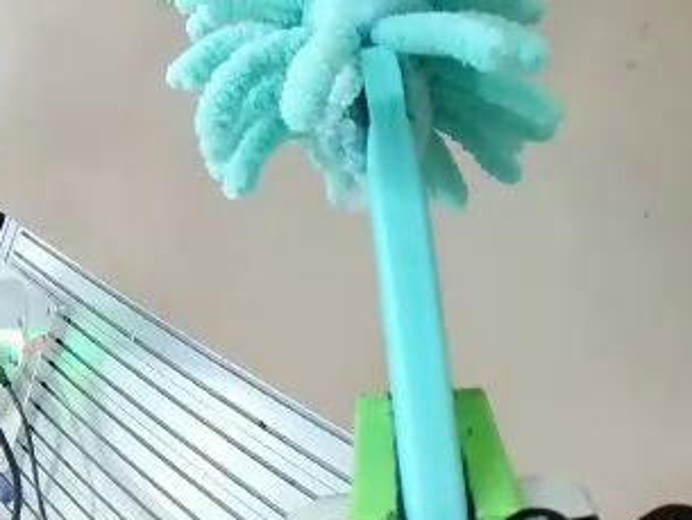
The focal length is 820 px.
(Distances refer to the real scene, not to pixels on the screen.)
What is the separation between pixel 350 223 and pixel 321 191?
0.126 ft

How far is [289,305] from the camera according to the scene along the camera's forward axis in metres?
0.55

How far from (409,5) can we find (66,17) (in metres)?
0.80

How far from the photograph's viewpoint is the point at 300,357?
1.763ft

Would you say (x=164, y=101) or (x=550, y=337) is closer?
(x=550, y=337)

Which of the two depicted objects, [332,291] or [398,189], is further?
[332,291]

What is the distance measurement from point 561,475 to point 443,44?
0.32 m

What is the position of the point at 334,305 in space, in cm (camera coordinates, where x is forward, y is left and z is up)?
(53.0, 0.8, -3.0)

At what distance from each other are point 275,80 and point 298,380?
1.275 ft

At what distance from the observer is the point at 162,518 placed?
0.80 metres

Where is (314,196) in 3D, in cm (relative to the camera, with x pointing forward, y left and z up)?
(56.0, 2.2, 4.3)

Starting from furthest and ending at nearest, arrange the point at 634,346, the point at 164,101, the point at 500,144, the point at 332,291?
1. the point at 164,101
2. the point at 332,291
3. the point at 634,346
4. the point at 500,144

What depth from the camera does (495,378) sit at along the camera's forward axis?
44.8 centimetres

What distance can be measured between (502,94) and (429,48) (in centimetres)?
2.0

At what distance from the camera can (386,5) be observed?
0.15 metres

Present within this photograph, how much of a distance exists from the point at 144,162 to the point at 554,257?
393mm

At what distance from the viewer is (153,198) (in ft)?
2.21

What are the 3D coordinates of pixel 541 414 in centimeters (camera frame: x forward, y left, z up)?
(42.7, -10.4, -8.4)

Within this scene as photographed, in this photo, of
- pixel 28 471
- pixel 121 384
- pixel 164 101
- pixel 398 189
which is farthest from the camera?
pixel 28 471

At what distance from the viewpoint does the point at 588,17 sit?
0.46m

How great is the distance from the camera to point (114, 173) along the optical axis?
715 mm

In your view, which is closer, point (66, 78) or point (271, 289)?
point (271, 289)

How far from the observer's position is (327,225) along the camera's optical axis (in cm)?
54.7
